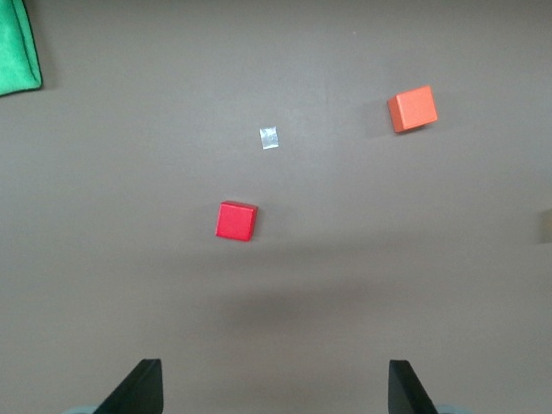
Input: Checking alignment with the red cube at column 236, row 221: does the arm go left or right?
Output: Left
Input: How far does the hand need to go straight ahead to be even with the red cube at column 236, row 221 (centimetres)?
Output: 38.3 centimetres
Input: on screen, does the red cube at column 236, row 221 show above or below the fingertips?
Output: Above
